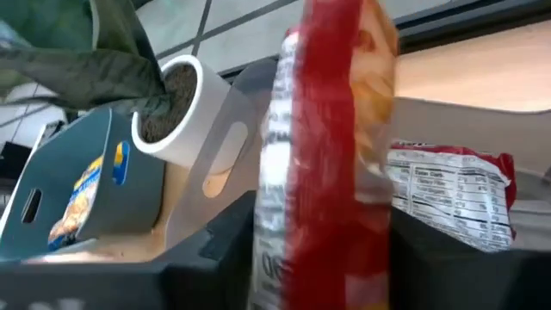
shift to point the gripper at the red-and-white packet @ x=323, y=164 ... Right by 1 mm, up by 30 mm
